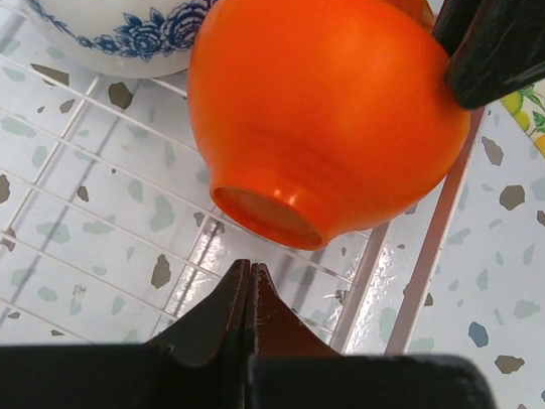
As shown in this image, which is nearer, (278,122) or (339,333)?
(278,122)

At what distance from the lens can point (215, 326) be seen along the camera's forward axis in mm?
85

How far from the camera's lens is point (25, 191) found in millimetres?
233

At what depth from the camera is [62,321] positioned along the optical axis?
8.73 inches

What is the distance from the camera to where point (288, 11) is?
0.11 meters

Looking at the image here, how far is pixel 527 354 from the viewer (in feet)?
0.81

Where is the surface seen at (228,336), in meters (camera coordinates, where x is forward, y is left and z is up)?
(0.080, 0.009, -0.027)

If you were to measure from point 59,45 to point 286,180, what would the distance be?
14.5 centimetres

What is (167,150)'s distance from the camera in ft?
0.81

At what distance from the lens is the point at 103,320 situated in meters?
0.22

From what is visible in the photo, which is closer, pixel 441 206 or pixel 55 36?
pixel 55 36

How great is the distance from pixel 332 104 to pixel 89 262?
18.2 centimetres

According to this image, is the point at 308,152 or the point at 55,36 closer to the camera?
the point at 308,152

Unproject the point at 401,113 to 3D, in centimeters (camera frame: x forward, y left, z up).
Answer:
(11.5, -3.8, 2.7)

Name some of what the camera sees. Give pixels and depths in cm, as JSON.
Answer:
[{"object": "blue-patterned bowl", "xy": [120, 6], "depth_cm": 16.3}, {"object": "dish rack", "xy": [425, 263], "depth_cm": 24.7}, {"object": "smooth speckled tabletop", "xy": [508, 293], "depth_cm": 25.4}, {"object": "red-orange bowl", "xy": [326, 112], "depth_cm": 11.4}]

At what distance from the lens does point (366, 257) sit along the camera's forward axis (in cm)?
24.8

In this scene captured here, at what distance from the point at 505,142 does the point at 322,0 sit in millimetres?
223

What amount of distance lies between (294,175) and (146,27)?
0.345 ft
